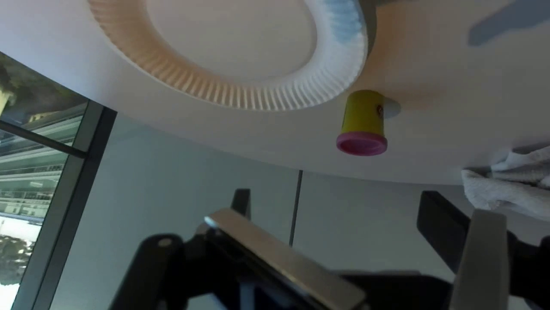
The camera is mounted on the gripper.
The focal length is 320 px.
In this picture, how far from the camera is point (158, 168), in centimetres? The depth is 115.1 cm.
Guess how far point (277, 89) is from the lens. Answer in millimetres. Around 335 mm.
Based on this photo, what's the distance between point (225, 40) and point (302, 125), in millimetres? My estimate is 183 mm.
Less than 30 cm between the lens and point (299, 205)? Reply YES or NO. NO
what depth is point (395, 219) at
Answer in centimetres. Its depth is about 65.0 cm.
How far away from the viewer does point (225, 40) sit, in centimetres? Maybe 27.9 cm.
